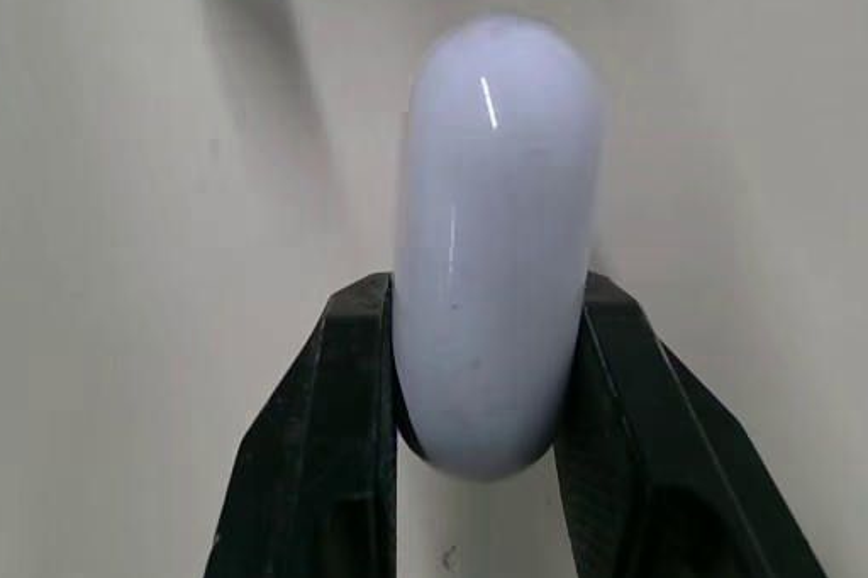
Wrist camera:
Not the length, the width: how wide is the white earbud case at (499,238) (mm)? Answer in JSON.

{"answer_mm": 21}

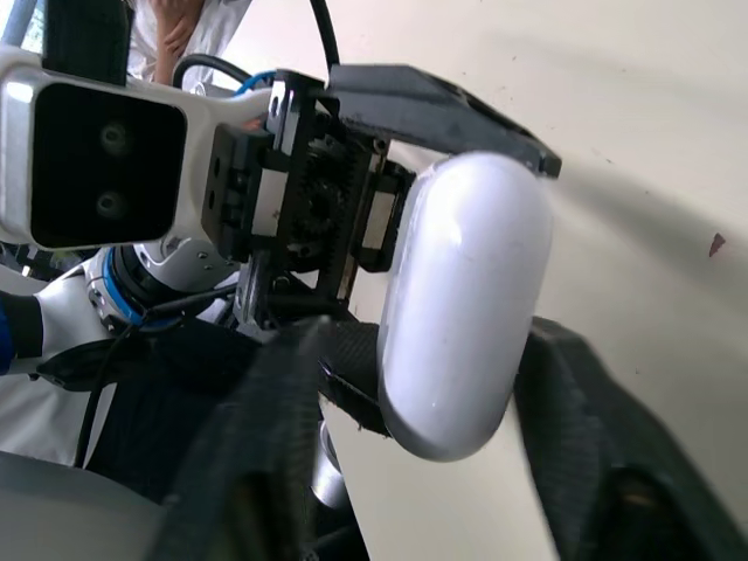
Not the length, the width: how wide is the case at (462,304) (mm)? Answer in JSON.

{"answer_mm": 24}

